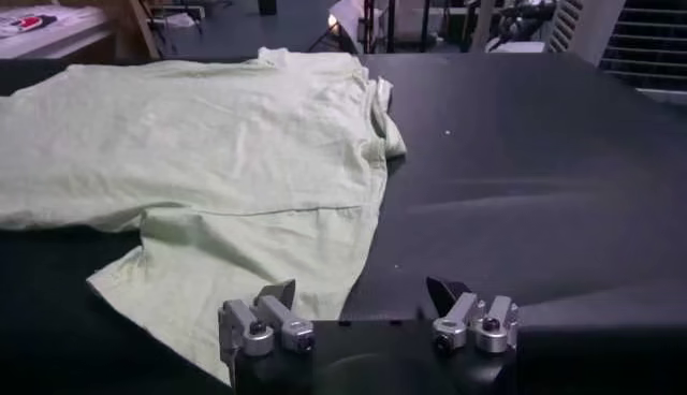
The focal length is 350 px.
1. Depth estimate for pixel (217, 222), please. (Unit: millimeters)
Approximately 286 millimeters.
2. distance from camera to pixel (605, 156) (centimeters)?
Approximately 37 centimeters.
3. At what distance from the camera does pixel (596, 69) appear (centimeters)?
Approximately 57 centimeters.
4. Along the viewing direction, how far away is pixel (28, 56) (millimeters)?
Approximately 793 millimeters.
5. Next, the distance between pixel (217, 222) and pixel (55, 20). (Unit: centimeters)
Approximately 103 centimeters.
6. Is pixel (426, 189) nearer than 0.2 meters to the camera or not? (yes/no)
No.
